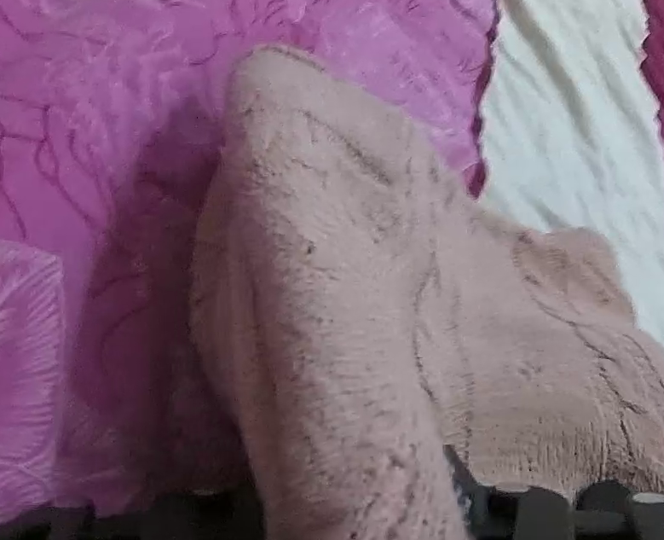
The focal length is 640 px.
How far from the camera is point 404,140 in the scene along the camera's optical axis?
0.189m

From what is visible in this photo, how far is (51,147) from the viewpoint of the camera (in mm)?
159

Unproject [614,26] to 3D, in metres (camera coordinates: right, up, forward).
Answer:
(0.370, 0.328, 0.737)

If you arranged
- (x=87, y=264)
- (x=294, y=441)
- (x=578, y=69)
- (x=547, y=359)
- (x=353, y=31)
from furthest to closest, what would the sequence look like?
(x=578, y=69)
(x=353, y=31)
(x=547, y=359)
(x=87, y=264)
(x=294, y=441)

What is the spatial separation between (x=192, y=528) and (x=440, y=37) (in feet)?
1.241

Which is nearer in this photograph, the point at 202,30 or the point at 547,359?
the point at 547,359

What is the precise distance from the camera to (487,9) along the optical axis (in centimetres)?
46.7

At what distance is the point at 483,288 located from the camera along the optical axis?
0.612ft

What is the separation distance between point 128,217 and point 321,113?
0.062 m

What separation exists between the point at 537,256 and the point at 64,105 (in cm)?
16.0

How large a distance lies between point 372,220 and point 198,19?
0.421 feet

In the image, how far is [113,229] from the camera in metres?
0.167

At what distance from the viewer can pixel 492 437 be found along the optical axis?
15.7 centimetres

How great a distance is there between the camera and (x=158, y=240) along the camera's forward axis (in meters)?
0.182

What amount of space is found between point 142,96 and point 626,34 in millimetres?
788

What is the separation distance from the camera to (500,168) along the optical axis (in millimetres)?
360

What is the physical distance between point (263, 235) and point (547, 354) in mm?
100

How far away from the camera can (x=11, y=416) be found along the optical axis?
0.121 meters

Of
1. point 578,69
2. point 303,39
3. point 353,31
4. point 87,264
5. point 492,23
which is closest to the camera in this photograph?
point 87,264

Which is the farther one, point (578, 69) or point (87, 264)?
point (578, 69)

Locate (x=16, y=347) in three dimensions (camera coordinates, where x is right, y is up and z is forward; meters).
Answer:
(-0.070, -0.016, 0.128)

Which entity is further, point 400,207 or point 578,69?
point 578,69

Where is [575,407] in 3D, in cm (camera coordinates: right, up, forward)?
(7.0, -3.9, 16.8)
